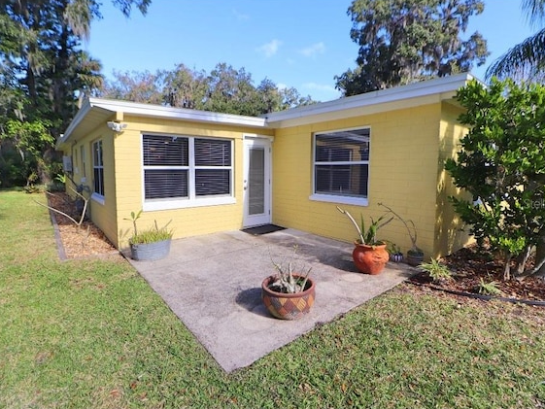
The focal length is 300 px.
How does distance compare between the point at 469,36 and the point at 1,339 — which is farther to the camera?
the point at 469,36

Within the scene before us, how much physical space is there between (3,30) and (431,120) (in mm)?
18434

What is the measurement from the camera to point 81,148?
1020 cm

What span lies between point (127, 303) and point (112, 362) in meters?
1.13

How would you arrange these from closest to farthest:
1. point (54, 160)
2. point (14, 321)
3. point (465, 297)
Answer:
point (14, 321) < point (465, 297) < point (54, 160)

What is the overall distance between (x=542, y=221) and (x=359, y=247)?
2271mm

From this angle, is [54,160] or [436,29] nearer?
[436,29]

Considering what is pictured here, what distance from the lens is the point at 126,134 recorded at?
18.2 feet

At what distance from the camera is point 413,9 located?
51.4ft

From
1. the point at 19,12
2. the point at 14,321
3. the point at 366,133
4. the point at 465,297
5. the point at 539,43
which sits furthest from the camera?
the point at 19,12

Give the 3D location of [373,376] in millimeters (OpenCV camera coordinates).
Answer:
(787, 1340, 2356)

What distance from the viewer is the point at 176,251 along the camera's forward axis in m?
5.65

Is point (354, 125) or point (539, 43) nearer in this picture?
point (354, 125)

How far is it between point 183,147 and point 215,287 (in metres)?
3.46

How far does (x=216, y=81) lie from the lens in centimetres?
2601

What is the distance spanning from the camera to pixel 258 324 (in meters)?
3.09

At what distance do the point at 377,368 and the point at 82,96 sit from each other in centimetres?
2204

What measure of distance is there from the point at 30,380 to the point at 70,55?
69.4 feet

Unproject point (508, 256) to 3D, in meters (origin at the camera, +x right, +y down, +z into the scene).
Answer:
(3.25, 0.72, 4.17)

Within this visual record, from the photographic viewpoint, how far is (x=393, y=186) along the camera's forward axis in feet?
17.8

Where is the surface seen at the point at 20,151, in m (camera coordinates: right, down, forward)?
(-13.84, -2.94, 16.44)

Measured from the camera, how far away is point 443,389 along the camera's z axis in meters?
2.23

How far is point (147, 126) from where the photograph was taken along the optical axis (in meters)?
5.75
